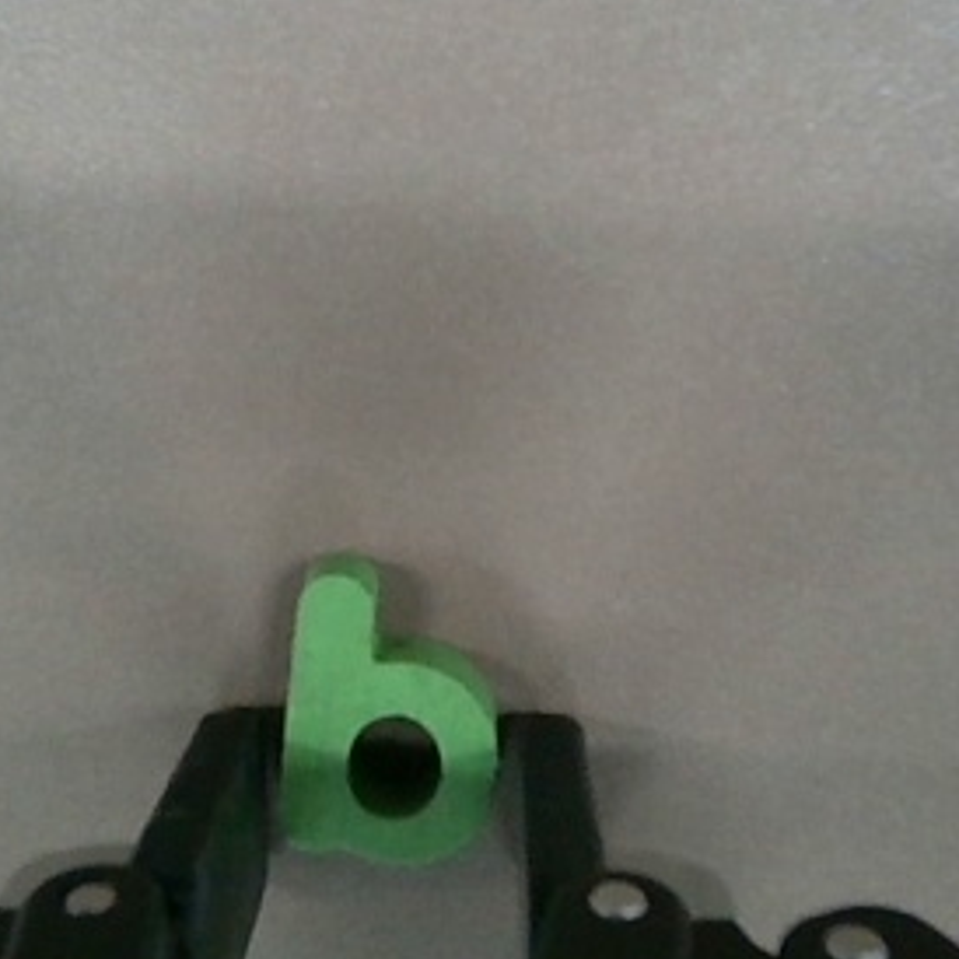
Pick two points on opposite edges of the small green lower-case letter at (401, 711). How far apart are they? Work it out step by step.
Physical size ≈ 2.3 cm
Endpoints: (287, 699), (496, 722)
Size in pixels = √((496 − 287)² + (722 − 699)²) = 210 px
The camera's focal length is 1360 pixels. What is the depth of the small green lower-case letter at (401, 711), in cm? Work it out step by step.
Depth = focal length × physical size / size in pixels = 1360 × 2.3 / 210 = 14.9 cm
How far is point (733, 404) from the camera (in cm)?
14.9
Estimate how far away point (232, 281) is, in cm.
14.9
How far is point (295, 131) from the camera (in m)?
0.15
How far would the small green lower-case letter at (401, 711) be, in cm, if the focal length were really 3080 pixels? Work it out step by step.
Depth = focal length × physical size / size in pixels = 3080 × 2.3 / 210 = 33.7 cm
